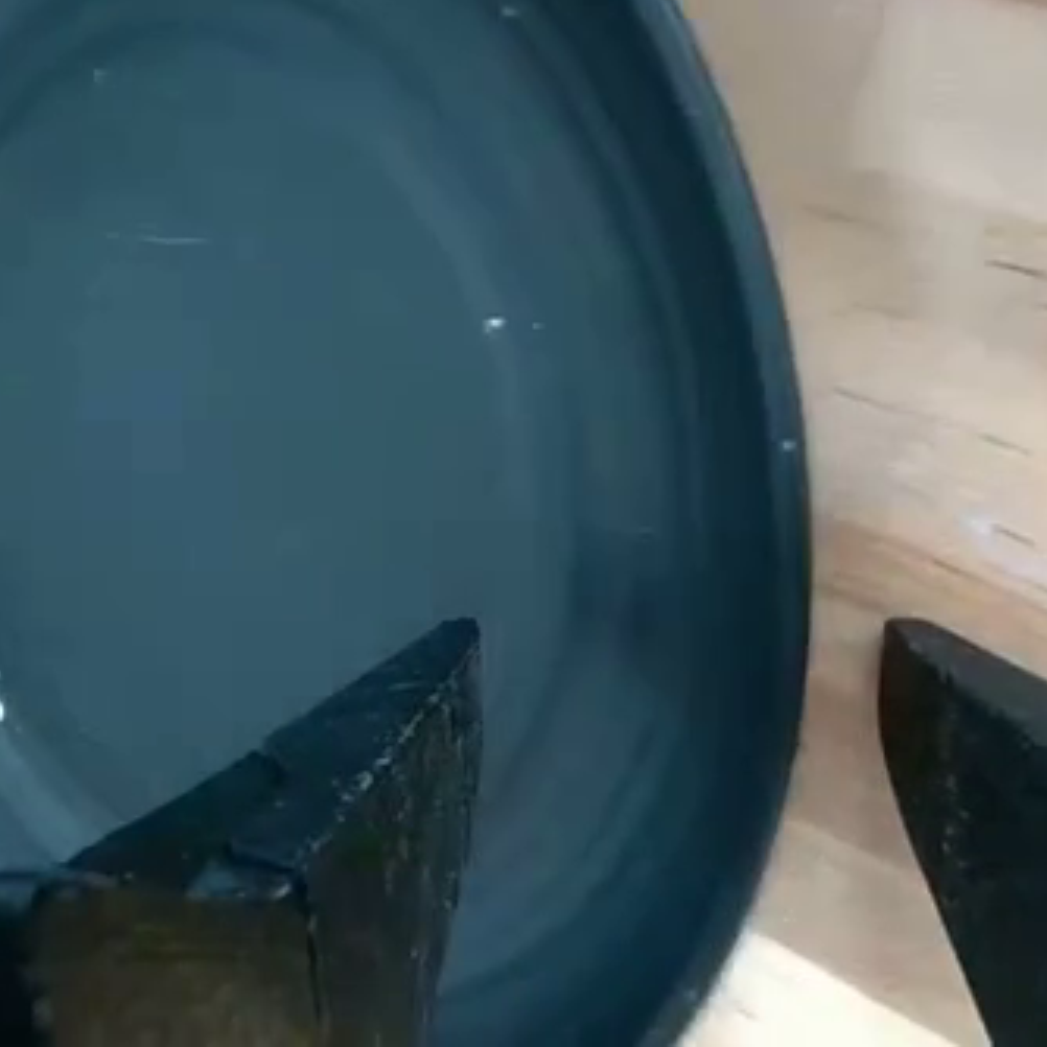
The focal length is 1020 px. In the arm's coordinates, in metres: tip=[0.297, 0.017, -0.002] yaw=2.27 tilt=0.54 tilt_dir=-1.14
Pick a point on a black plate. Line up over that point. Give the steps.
Black plate: pixel (217, 324)
Going straight down, the gripper lands at: (733, 635)
Offset right in the image ≈ -0.077 m
Offset up in the image ≈ 0.032 m
Image right, in the arm's axes = (cos(yaw), sin(yaw)) = (cos(2.27), sin(2.27)) = (-0.644, 0.765)
Image up, in the arm's axes = (-sin(yaw), cos(yaw)) = (-0.765, -0.644)
Move = offset right × image right + offset up × image up = -0.077 × (-0.644, 0.765) + 0.032 × (-0.765, -0.644) = (0.025, -0.080) m
Goal = tip + move = (0.297, 0.017) + (0.025, -0.080) = (0.322, -0.063) m
Distance to move = √(0.025² + (-0.080)²) = 0.084 m
Lined up already (within 0.02 m)? 0.084 ≥ 0.02, so no
